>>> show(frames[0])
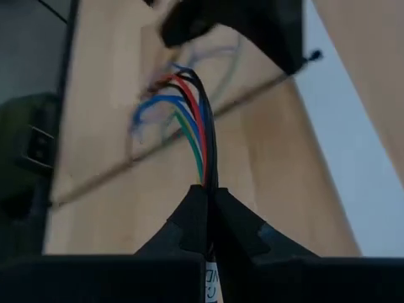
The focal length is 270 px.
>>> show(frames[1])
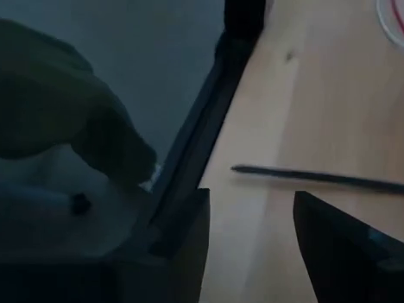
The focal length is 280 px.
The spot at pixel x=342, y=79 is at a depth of 18.2 cm.
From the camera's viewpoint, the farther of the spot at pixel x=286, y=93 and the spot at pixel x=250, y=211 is the spot at pixel x=286, y=93.
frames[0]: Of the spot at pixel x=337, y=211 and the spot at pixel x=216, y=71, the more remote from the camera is the spot at pixel x=216, y=71.
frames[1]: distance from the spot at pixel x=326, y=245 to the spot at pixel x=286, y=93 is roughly 11.9 cm
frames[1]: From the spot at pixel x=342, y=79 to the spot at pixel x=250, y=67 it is 6.3 cm.
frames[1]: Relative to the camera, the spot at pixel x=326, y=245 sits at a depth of 7.5 cm.
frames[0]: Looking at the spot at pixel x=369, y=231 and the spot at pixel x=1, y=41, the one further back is the spot at pixel x=1, y=41.
